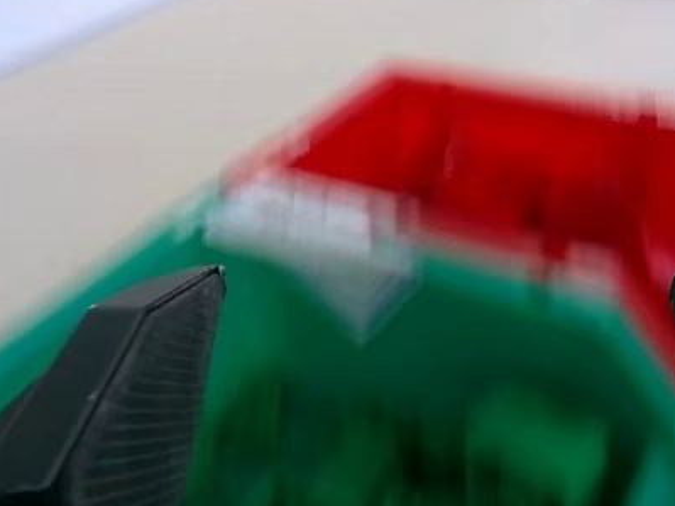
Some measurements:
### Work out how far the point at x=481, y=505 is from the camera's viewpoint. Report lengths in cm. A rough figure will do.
19

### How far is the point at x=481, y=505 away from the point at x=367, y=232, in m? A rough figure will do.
0.09

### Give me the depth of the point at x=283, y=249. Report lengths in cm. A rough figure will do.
21

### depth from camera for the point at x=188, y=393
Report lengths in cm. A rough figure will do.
9

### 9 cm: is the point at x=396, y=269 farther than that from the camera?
Yes

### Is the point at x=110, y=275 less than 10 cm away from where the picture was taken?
No

